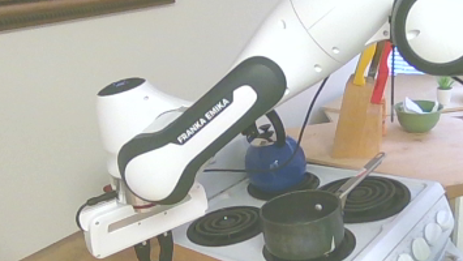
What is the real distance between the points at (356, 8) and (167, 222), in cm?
47.3
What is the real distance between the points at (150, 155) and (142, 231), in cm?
23.1
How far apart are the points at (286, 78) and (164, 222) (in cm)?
36.9
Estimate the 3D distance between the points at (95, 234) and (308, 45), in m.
0.433
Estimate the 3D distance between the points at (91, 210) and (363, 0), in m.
0.495
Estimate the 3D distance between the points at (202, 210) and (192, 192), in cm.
4.4
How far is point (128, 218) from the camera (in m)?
0.813
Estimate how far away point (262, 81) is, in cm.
59.9
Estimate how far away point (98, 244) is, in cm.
79.3
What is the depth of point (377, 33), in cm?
60.7
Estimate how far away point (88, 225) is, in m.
0.777
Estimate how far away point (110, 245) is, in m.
0.807
